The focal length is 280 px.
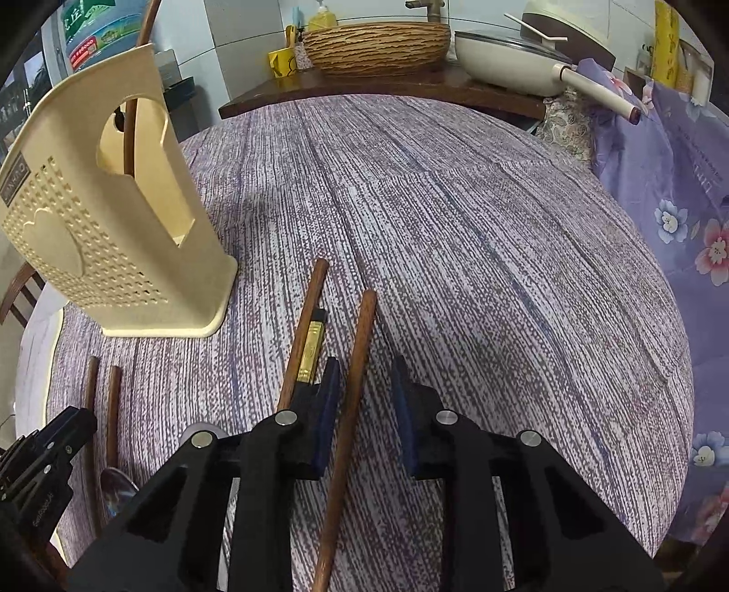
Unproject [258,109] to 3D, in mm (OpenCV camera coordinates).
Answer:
(-201, -348, 416)

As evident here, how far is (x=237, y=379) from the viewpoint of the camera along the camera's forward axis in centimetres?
13.0

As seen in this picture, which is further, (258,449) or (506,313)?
(506,313)

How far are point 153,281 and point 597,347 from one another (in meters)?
0.241

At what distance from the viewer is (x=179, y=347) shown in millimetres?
145

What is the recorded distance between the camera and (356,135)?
0.283 meters

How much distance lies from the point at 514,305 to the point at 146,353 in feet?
0.769

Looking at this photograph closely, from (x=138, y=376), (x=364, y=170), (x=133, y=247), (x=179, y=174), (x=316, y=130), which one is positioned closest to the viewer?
(x=133, y=247)

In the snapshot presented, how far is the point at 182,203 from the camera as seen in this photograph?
117mm

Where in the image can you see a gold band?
(312, 351)

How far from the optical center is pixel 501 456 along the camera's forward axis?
2.31 inches

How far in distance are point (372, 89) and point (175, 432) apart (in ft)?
2.047

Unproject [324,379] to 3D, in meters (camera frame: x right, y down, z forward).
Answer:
(-0.016, 0.032, 0.102)

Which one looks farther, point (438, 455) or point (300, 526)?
point (300, 526)

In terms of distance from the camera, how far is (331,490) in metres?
0.098

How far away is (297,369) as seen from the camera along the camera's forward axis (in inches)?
5.07

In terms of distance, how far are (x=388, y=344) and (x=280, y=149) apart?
26.0 centimetres

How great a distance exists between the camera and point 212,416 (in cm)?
11.9

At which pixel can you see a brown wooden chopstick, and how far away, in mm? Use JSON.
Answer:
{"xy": [353, 392], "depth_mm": 123}
